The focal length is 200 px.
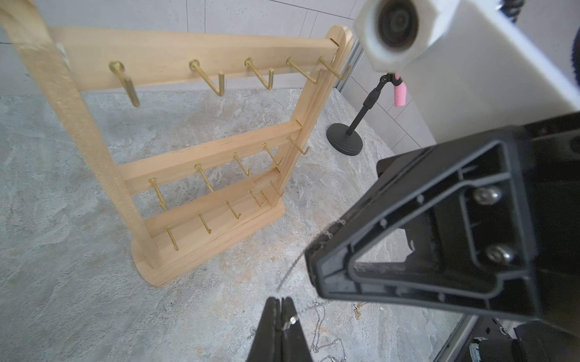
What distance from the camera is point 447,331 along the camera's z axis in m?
0.371

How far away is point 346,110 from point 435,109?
2.116ft

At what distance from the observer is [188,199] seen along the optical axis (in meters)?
0.353

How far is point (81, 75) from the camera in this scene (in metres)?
0.095

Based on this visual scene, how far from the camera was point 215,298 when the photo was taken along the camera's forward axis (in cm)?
28.9

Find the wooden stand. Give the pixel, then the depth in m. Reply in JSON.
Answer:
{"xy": [207, 150], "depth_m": 0.195}

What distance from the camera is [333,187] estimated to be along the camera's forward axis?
1.570ft

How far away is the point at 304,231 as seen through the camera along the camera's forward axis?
15.45 inches

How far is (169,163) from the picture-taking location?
0.575 ft

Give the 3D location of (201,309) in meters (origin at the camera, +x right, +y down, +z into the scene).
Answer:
(-0.109, 0.153, 0.276)

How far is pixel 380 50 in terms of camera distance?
0.094 metres

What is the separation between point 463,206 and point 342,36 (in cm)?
17.8

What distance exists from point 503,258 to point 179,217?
0.265 metres

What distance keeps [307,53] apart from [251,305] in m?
0.303

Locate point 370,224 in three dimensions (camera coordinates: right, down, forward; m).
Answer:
(0.034, 0.013, 0.078)

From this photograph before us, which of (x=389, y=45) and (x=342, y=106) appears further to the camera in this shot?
(x=342, y=106)

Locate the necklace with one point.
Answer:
(292, 320)

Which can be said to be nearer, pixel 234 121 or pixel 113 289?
pixel 113 289
